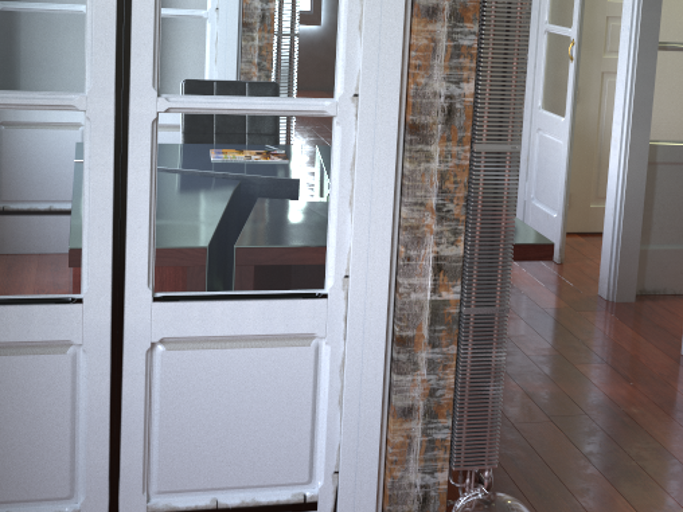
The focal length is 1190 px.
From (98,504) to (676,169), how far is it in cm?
347

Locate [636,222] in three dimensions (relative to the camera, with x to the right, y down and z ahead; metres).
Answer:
(1.33, -0.15, 5.31)

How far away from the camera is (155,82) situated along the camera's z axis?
260 centimetres

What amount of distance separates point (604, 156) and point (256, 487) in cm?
416

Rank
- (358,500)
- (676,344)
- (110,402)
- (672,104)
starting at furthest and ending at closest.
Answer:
(672,104) → (676,344) → (358,500) → (110,402)

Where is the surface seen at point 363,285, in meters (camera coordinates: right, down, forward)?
(0.05, 0.07, 2.80)

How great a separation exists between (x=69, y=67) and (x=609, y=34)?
174 inches

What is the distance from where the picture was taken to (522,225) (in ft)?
12.7

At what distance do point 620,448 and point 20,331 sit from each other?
79.2 inches

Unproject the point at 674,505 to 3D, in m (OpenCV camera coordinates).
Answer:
(0.96, 0.71, 3.45)

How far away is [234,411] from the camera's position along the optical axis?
284 centimetres

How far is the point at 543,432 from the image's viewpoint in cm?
393

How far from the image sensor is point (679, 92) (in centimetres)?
531

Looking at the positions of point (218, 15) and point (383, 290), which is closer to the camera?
point (218, 15)

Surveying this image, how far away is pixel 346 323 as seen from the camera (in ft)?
9.28

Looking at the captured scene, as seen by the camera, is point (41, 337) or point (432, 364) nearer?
point (41, 337)

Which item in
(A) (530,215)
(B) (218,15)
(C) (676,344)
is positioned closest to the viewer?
(B) (218,15)

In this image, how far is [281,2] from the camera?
2617 mm

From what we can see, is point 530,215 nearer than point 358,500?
No

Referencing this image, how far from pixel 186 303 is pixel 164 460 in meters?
0.38

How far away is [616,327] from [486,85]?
2.57 metres

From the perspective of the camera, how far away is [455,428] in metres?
2.92

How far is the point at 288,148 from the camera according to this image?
8.89 feet
